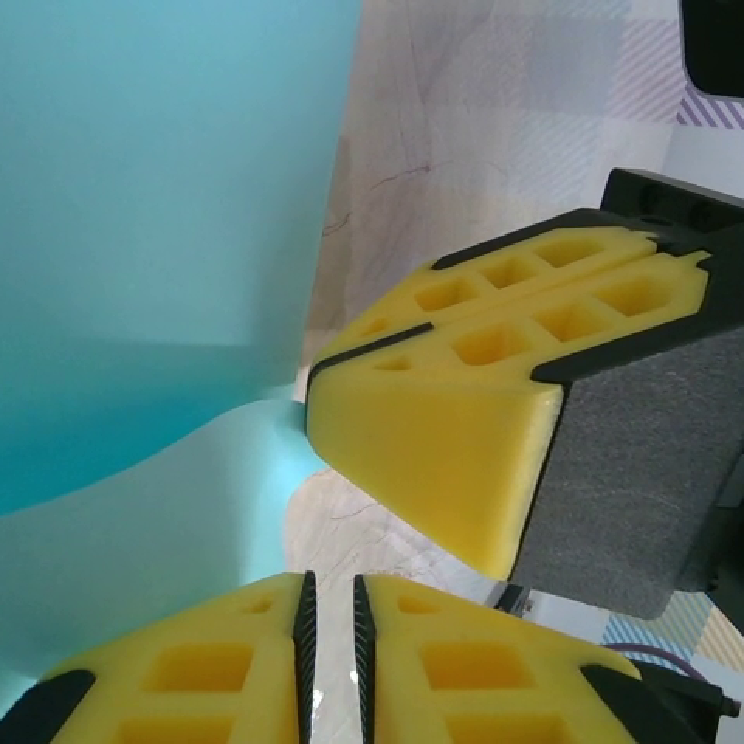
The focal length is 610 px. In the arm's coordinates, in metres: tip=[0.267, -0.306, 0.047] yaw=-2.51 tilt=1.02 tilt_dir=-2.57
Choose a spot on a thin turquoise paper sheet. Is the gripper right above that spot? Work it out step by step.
Thin turquoise paper sheet: at (87, 179)
Where the gripper would land: (192, 534)
Error right in the image ≈ -0.008 m
Error up in the image ≈ 0.062 m
Image right, in the arm's axes = (cos(yaw), sin(yaw)) = (cos(-2.51), sin(-2.51)) = (-0.807, -0.590)
Image up, in the arm's axes = (-sin(yaw), cos(yaw)) = (0.590, -0.807)
Move = error right * image right + error up * image up = -0.008 * (-0.807, -0.590) + 0.062 * (0.590, -0.807) = (0.043, -0.045) m
Goal = tip + move = (0.267, -0.306) + (0.043, -0.045) = (0.310, -0.351) m
Length of the move = sqrt(0.043^2 + (-0.045)^2) = 0.062 m
Lined up (within 0.02 m)? 0.062 >= 0.02, so no
